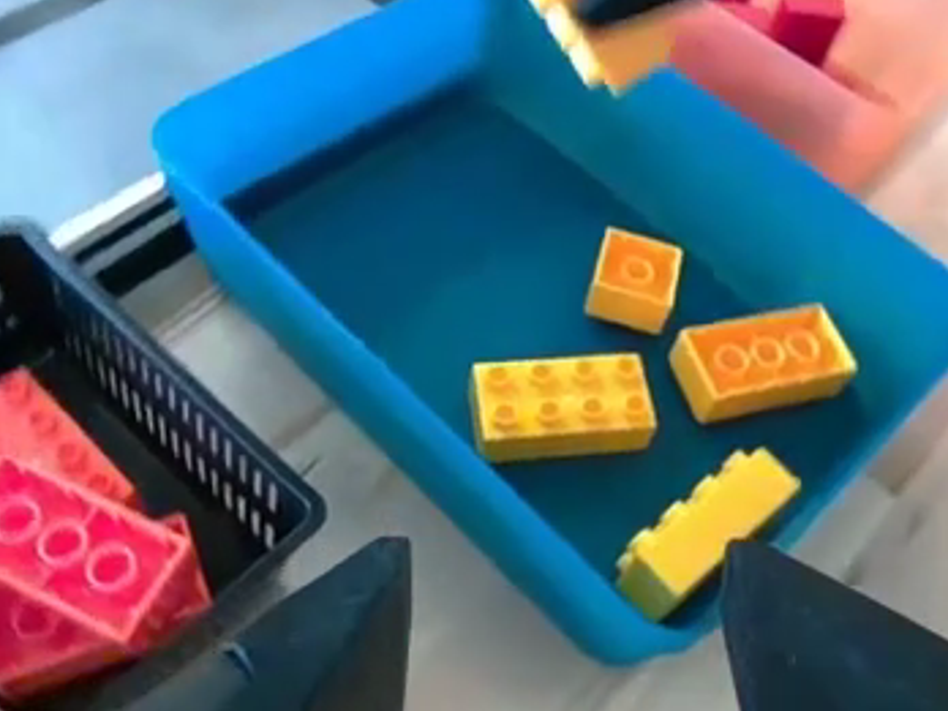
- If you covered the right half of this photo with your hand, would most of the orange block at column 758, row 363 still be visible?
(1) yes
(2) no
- (2)
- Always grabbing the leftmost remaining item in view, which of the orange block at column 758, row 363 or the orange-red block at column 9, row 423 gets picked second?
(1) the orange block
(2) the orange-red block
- (1)
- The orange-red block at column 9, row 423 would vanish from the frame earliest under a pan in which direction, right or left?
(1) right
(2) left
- (1)
